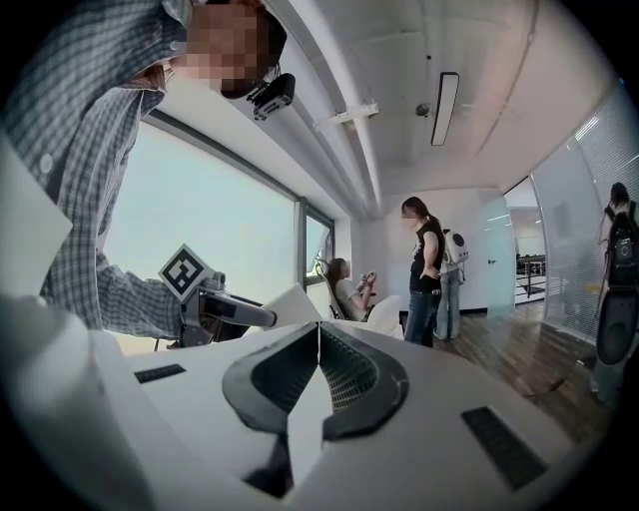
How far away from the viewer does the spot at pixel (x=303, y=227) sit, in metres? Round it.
Around 1.5 m

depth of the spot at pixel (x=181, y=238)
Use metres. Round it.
Around 0.7 m

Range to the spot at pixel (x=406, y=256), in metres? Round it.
Around 2.6 m

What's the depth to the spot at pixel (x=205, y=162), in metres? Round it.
Around 0.7 m

